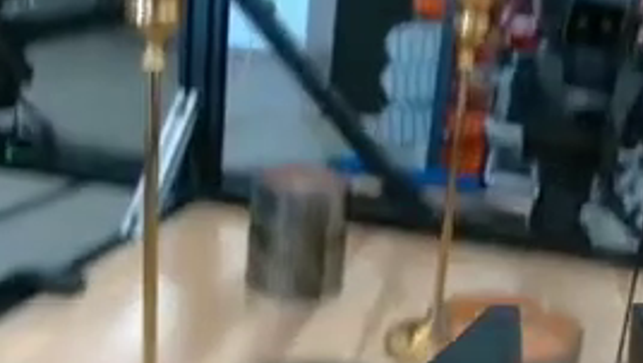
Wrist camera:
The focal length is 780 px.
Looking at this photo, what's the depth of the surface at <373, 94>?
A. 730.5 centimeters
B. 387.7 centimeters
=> B. 387.7 centimeters
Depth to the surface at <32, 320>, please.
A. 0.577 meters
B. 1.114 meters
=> A. 0.577 meters
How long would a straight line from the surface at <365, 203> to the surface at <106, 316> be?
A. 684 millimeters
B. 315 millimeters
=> B. 315 millimeters
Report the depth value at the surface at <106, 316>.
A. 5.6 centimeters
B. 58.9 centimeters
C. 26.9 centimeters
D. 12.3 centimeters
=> B. 58.9 centimeters
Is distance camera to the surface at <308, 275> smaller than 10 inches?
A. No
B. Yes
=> A. No
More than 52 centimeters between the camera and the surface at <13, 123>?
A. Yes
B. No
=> A. Yes
